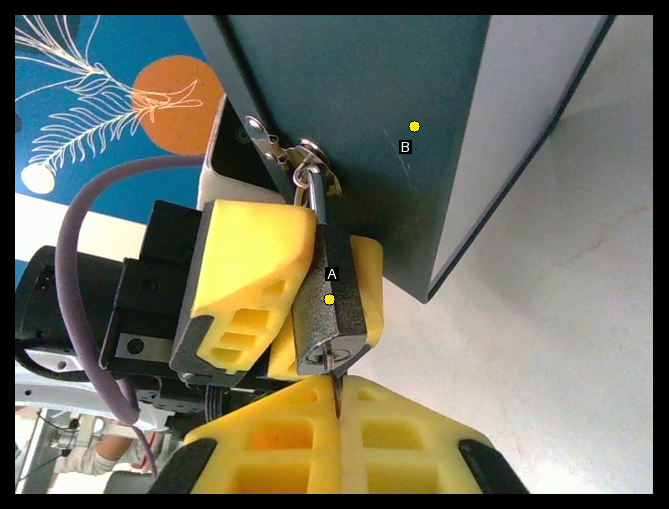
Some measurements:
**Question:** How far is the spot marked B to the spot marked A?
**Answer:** 4cm

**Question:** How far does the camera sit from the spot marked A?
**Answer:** 9cm

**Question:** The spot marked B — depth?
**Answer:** 8cm

